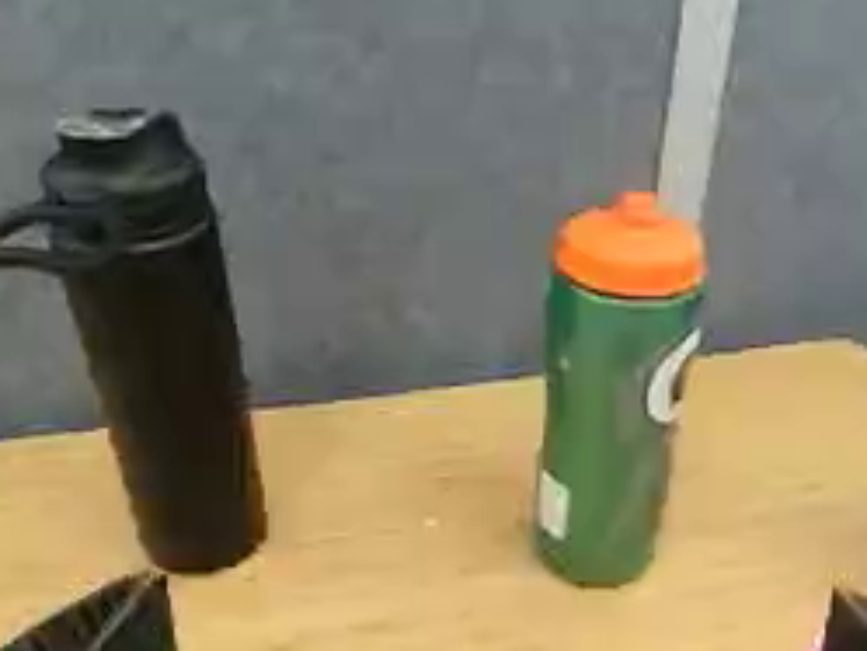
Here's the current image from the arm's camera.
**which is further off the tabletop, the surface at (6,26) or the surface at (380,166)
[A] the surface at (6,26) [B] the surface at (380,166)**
[A] the surface at (6,26)

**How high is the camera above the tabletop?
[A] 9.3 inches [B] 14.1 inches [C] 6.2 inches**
[B] 14.1 inches

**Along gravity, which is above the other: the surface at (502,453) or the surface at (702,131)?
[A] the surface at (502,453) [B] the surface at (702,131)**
[B] the surface at (702,131)

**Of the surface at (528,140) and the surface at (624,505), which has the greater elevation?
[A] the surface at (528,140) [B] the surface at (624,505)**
[A] the surface at (528,140)

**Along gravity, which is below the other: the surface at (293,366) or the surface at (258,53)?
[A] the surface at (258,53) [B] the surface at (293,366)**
[B] the surface at (293,366)

